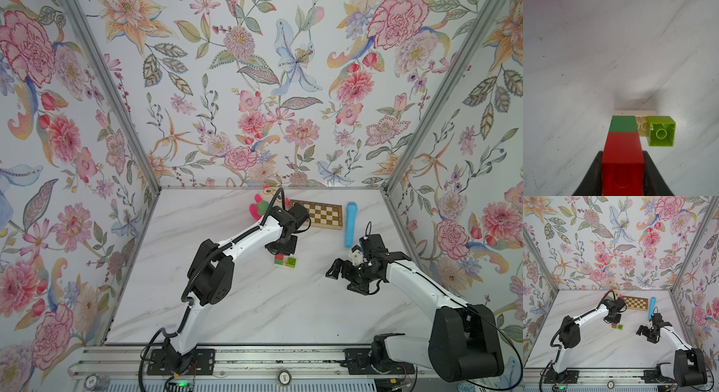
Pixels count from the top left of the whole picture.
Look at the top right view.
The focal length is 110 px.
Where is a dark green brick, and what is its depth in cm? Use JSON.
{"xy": [623, 123], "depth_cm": 12.1}
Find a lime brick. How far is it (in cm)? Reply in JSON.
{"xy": [661, 131], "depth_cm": 13.6}
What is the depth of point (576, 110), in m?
0.172
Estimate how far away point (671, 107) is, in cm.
16.7
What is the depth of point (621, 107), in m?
0.169
